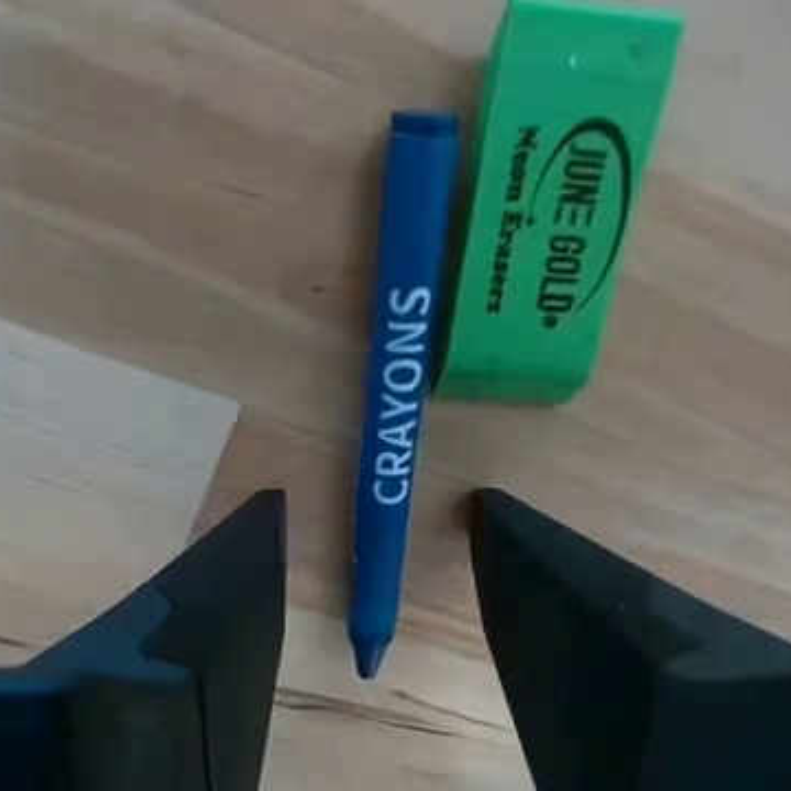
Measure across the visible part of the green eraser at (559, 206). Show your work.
Real size ≈ 2.0 cm
Opposite edges: (471, 186), (630, 222)
Size in the image = √((630 - 471)² + (222 - 186)²) = 163 px
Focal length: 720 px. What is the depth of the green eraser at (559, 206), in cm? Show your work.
Distance = focal length × real size / size in the image = 720 × 2.0 / 163 = 8.8 cm
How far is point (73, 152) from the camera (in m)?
0.085
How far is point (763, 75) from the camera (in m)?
0.085
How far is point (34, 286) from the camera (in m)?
0.092
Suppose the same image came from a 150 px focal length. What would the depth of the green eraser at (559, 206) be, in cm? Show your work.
Distance = focal length × real size / size in the image = 150 × 2.0 / 163 = 1.8 cm
